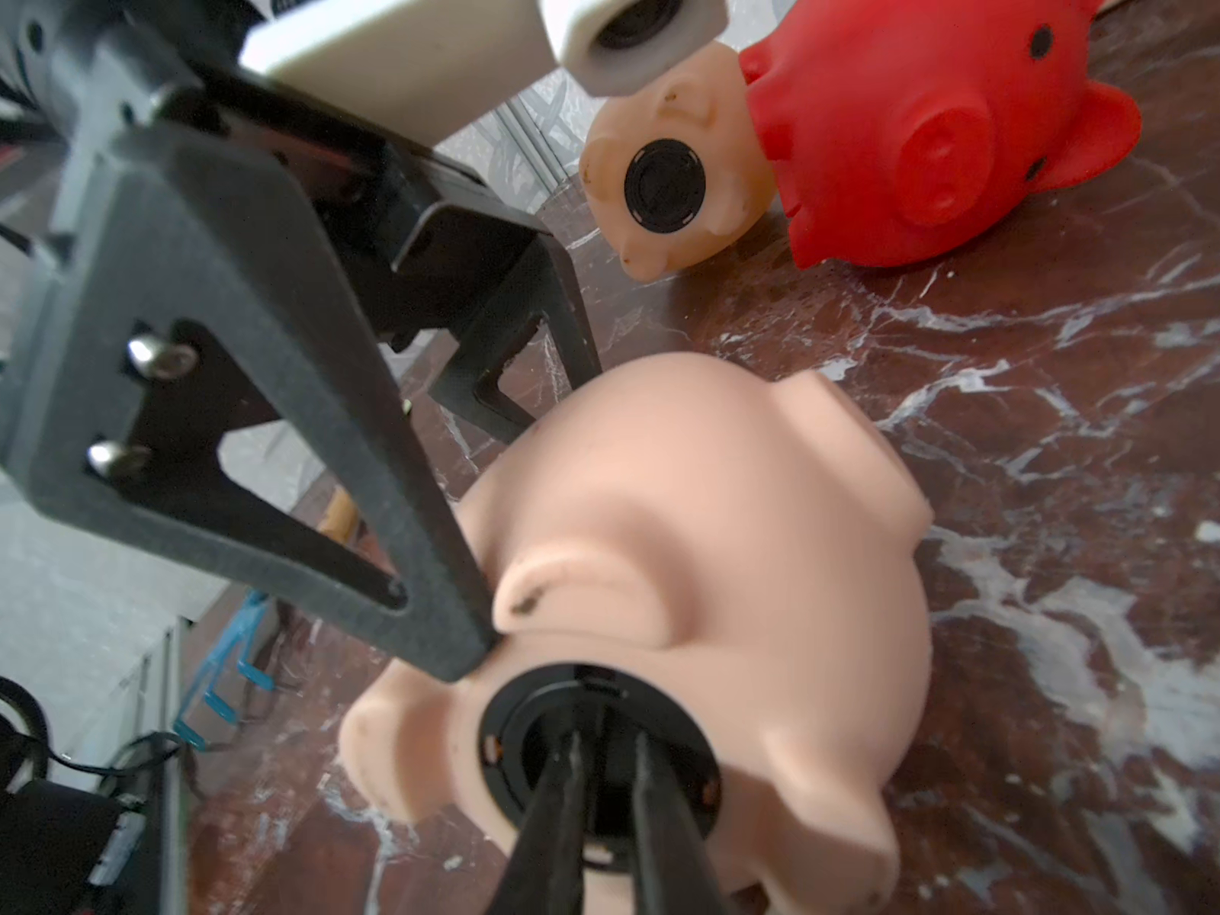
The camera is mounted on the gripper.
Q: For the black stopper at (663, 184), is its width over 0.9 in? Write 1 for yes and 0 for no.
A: 1
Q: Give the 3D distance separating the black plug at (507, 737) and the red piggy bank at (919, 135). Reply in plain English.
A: Measured in 3D, the distance from the black plug at (507, 737) to the red piggy bank at (919, 135) is 19.4 cm.
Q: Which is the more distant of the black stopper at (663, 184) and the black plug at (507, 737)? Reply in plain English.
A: Of the black stopper at (663, 184) and the black plug at (507, 737), the more remote from the camera is the black stopper.
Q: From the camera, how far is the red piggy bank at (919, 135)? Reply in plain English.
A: The camera is separated from the red piggy bank at (919, 135) by 16.0 cm.
